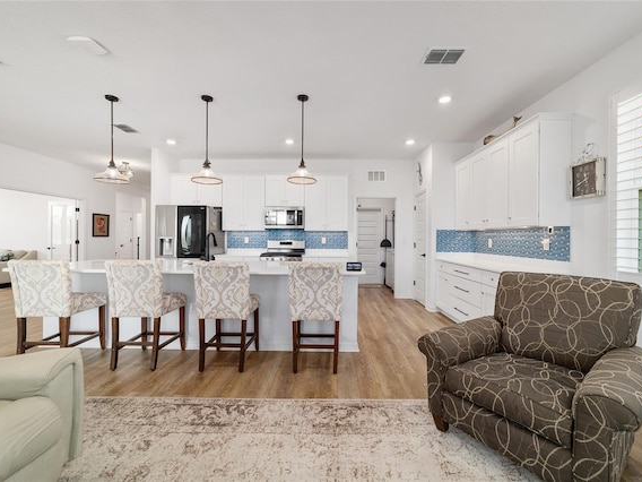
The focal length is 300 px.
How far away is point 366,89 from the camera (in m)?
3.08

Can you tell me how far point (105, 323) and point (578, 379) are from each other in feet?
13.1

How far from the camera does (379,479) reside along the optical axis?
1.48 meters

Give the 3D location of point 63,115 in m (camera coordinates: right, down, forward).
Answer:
(-3.32, -1.62, 3.96)

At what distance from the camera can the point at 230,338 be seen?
10.5 ft

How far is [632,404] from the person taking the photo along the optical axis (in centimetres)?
110

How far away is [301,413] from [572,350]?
170 centimetres

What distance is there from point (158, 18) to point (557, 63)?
327 cm

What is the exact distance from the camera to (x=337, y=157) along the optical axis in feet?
18.8

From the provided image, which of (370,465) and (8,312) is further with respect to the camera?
(8,312)

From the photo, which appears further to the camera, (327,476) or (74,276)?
(74,276)

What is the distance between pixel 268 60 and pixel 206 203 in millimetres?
3607

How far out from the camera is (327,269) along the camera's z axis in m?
2.56

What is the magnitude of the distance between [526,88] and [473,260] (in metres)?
2.17

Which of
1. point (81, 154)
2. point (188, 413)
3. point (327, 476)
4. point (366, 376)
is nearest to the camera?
point (327, 476)

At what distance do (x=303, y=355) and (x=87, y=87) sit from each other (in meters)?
3.57

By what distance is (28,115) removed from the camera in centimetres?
396

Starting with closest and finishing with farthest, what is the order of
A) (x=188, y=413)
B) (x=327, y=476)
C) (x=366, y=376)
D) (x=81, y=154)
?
(x=327, y=476) → (x=188, y=413) → (x=366, y=376) → (x=81, y=154)

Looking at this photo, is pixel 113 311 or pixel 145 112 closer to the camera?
pixel 113 311

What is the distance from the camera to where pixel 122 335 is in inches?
131

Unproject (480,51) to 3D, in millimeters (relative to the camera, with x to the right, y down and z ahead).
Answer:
(1323, -1561, 2390)

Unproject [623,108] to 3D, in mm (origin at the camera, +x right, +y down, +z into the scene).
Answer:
(2420, -1062, 2276)

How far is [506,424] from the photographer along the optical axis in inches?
56.3
